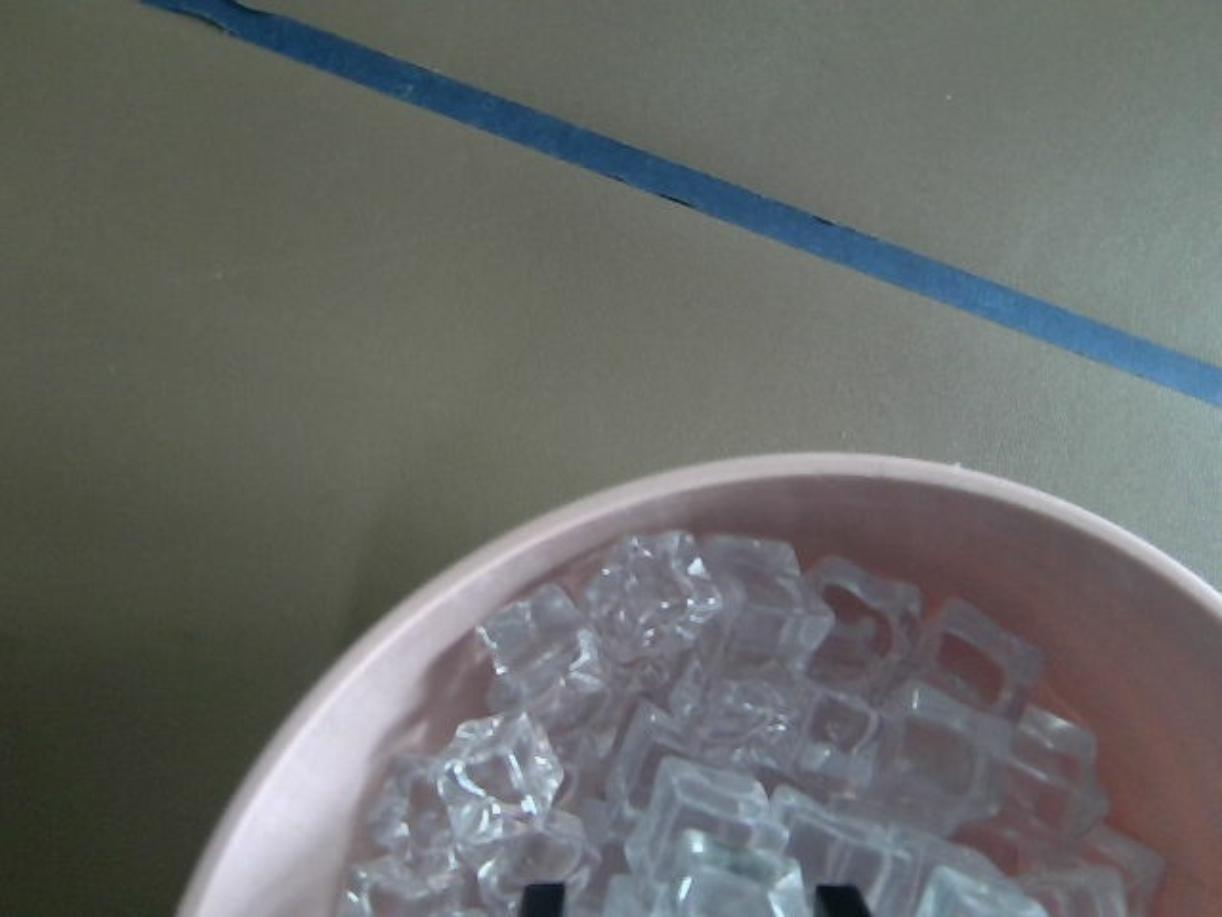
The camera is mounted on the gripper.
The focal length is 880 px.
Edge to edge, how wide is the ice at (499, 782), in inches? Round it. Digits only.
1
